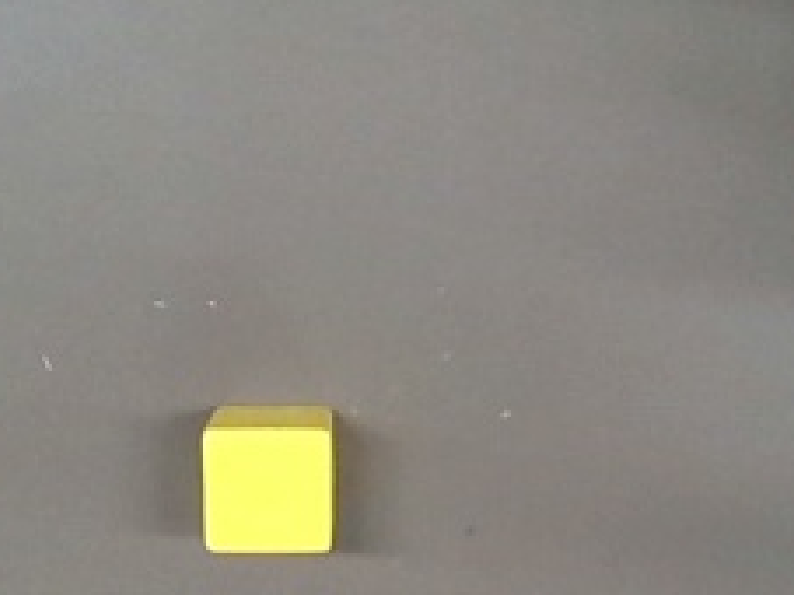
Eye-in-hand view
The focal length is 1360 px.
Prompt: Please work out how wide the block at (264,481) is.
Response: 5.2 centimetres.

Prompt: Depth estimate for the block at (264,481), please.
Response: 52.2 centimetres.

